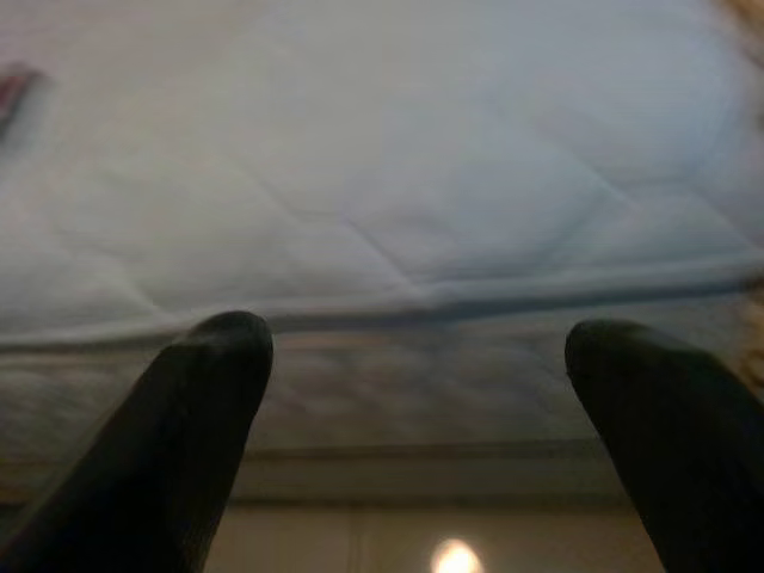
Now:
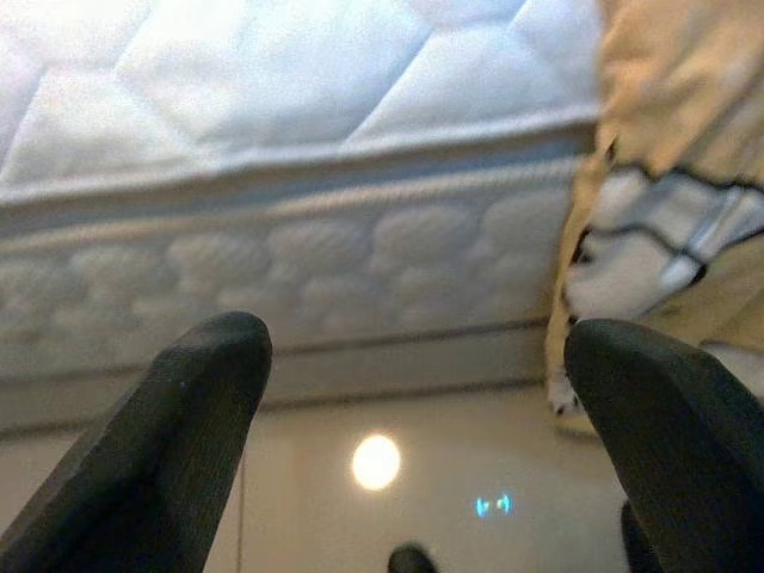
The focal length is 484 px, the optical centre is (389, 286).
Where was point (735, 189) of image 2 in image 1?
out of view
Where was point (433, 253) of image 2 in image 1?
hidden
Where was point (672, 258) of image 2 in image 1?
out of view
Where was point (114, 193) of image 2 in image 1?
[330, 311]
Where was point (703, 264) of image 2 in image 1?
out of view
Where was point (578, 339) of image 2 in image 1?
on the gripper
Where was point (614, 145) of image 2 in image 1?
out of view
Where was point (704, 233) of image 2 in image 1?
out of view
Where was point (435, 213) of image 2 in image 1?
hidden
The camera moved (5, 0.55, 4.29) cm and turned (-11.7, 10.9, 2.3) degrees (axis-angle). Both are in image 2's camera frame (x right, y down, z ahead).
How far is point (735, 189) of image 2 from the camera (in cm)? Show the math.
In image 1: out of view, so can't triangulate
Depth ≈ 23.2 cm
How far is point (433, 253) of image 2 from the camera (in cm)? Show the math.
In image 1: hidden, so can't triangulate
Depth ≈ 31.9 cm
